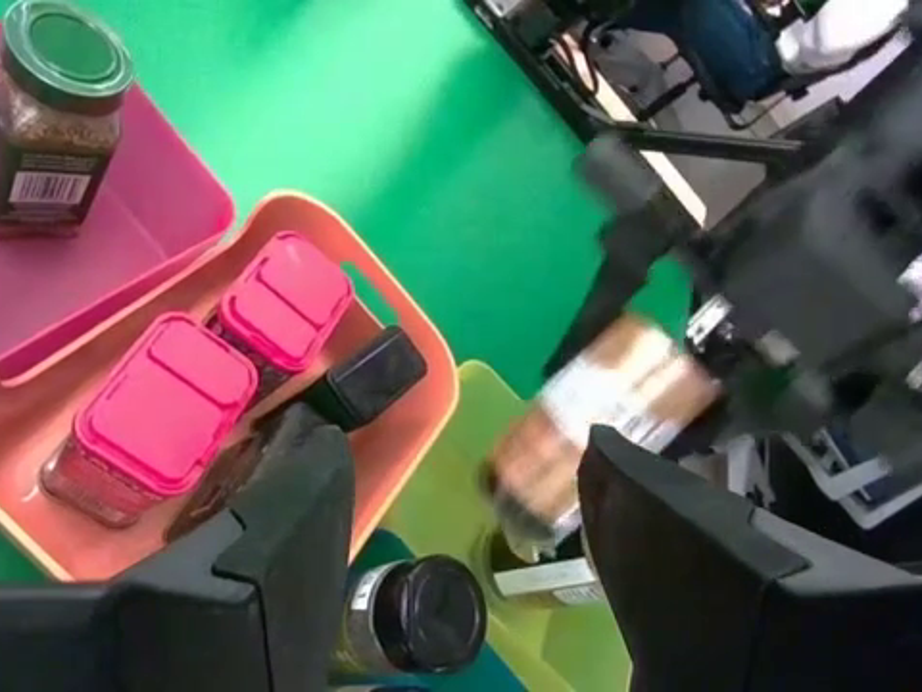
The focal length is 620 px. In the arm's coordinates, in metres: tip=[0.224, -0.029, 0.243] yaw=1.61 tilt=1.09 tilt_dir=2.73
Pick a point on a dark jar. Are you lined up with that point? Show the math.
Dark jar: pixel (412, 616)
Going straight down, the gripper lands at: (85, 628)
Error right in the picture ≈ 0.086 m
Error up in the picture ≈ 0.000 m
Picture right, in the arm's axes = (cos(yaw), sin(yaw)) = (cos(1.61), sin(1.61)) = (-0.039, 0.999)
Picture up, in the arm's axes = (-sin(yaw), cos(yaw)) = (-0.999, -0.039)
Move = error right × picture right + error up × picture up = 0.086 × (-0.039, 0.999) + 0.000 × (-0.999, -0.039) = (-0.003, 0.086) m
Target = tip + move = (0.224, -0.029) + (-0.003, 0.086) = (0.221, 0.057) m
Distance to move = √((-0.003)² + 0.086²) = 0.086 m
Lined up (within 0.02 m)? 0.086 ≥ 0.02, so no
